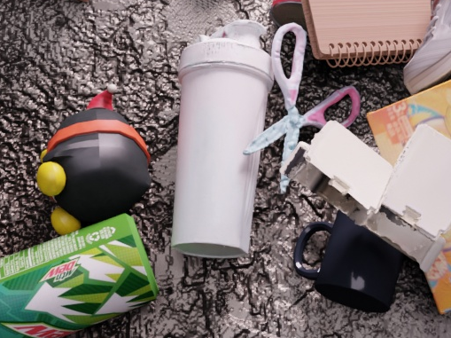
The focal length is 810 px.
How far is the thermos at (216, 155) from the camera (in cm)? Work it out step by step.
Edge pixels: (228, 23), (217, 257)
Real size across the line of sight ≈ 22.5 cm
Apparent size = √((228 - 217)² + (257 - 23)²) = 234 px
Distance from the camera = focal length × real size / apparent size = 810 × 22.5 / 234 = 77.9 cm
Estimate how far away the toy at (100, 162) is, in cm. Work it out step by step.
Edge pixels: (50, 219), (147, 148)
Real size across the line of sight ≈ 11.3 cm
Apparent size = √((147 - 50)² + (219 - 148)²) = 120 px
Distance from the camera = focal length × real size / apparent size = 810 × 11.3 / 120 = 76.3 cm
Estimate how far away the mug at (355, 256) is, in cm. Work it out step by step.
Edge pixels: (300, 234), (394, 298)
Real size across the line of sight ≈ 10.6 cm
Apparent size = √((394 - 300)² + (298 - 234)²) = 114 px
Distance from the camera = focal length × real size / apparent size = 810 × 10.6 / 114 = 75.3 cm
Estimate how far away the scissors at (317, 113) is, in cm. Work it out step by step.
Edge pixels: (293, 23), (259, 152)
Real size across the line of sight ≈ 13.0 cm
Apparent size = √((293 - 259)² + (152 - 23)²) = 133 px
Distance from the camera = focal length × real size / apparent size = 810 × 13.0 / 133 = 79.2 cm
